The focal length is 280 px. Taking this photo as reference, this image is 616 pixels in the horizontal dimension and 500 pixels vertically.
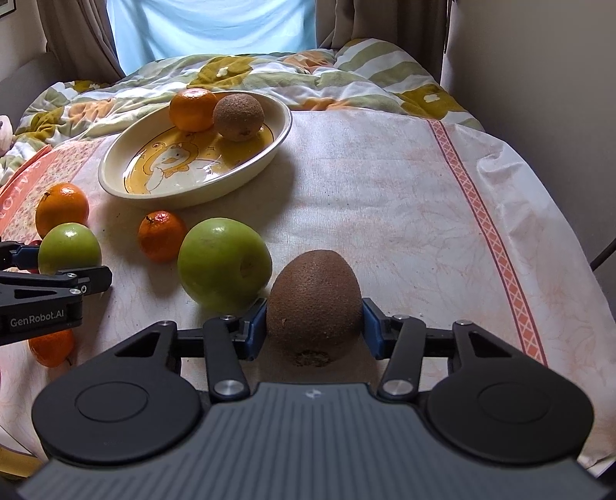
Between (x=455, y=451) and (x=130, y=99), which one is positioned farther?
(x=130, y=99)

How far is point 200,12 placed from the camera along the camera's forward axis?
108.1 centimetres

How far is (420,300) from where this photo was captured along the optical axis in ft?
0.562

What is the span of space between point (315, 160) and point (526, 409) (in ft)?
0.839

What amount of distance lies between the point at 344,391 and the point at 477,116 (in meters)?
1.200

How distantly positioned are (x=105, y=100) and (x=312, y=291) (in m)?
1.276

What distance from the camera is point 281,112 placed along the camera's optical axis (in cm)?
26.9

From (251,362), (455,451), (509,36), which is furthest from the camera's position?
(509,36)

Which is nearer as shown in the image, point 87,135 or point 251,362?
point 251,362

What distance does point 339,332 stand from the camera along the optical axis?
11.4 centimetres

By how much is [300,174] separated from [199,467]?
0.239 meters

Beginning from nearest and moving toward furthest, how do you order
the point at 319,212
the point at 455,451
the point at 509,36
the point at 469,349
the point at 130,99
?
the point at 455,451 < the point at 469,349 < the point at 319,212 < the point at 509,36 < the point at 130,99

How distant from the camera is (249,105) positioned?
0.256 m

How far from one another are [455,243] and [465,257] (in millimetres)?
15

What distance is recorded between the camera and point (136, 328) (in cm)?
15.7

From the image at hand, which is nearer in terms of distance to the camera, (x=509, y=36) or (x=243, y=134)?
(x=243, y=134)

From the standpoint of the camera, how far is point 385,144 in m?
0.287

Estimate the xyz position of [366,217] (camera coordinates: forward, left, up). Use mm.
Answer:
(218, -42, 14)

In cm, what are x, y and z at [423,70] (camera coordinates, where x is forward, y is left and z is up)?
(84.9, -40.0, 59.4)

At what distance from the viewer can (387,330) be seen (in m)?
0.100

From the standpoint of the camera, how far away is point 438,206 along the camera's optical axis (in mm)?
227

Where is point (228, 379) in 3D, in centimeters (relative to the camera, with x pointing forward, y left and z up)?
(6.1, 2.0, -3.5)

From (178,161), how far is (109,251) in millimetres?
117
